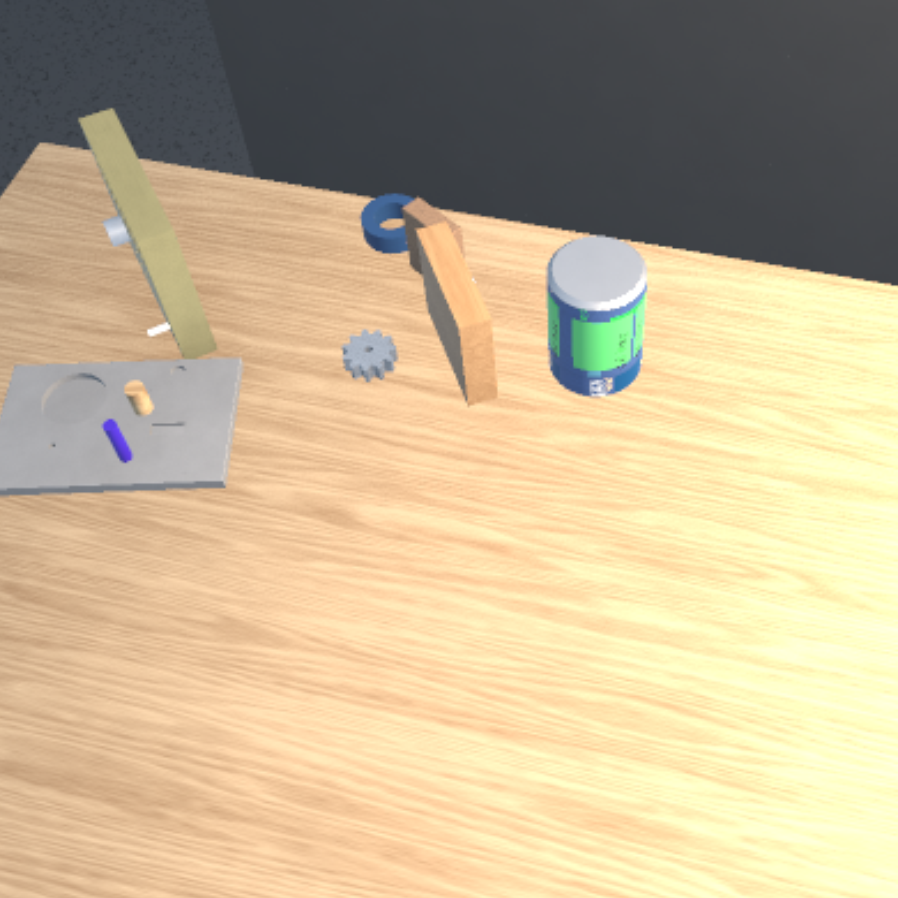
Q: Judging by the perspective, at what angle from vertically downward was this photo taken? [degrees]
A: 35 deg.
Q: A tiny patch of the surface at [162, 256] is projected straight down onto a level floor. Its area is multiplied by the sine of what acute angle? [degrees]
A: 0 deg.
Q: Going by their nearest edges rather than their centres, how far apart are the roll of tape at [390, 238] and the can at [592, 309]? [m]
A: 0.164 meters.
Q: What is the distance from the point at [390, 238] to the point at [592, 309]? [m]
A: 0.248 meters.
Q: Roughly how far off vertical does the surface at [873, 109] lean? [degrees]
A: 0 deg.
